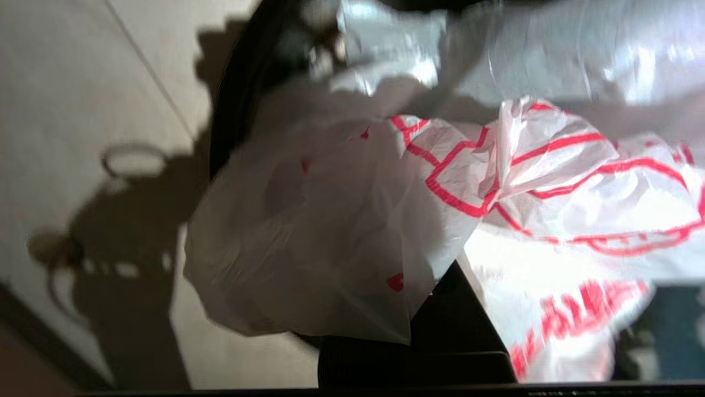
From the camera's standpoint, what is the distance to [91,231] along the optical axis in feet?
1.43

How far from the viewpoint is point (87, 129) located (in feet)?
1.28

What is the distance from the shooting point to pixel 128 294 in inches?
18.63

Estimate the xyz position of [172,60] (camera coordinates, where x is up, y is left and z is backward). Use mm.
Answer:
(152, 189, -375)

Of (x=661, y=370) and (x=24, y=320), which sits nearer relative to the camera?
(x=24, y=320)

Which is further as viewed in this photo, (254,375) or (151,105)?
(254,375)

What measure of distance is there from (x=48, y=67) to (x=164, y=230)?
20.7 cm

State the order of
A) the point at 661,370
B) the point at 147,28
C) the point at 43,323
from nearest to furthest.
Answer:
1. the point at 147,28
2. the point at 43,323
3. the point at 661,370

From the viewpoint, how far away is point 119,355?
0.51 meters

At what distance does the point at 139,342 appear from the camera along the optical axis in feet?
1.65

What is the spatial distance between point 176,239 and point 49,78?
0.21 meters

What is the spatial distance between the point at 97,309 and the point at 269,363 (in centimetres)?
24.8

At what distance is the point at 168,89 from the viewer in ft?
1.26

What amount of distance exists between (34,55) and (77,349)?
1.256ft

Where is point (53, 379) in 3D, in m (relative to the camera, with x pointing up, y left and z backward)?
(-0.236, 0.401, -0.479)

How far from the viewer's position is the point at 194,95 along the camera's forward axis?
39.2 centimetres

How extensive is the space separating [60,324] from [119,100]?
322 mm

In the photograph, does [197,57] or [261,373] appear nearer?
[197,57]

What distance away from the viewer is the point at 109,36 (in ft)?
1.18

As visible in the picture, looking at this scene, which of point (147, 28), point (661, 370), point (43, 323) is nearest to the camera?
point (147, 28)

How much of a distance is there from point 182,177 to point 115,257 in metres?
0.14

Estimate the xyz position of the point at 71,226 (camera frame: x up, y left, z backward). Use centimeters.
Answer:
(-2.6, 34.0, -43.0)

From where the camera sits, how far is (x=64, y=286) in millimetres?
458
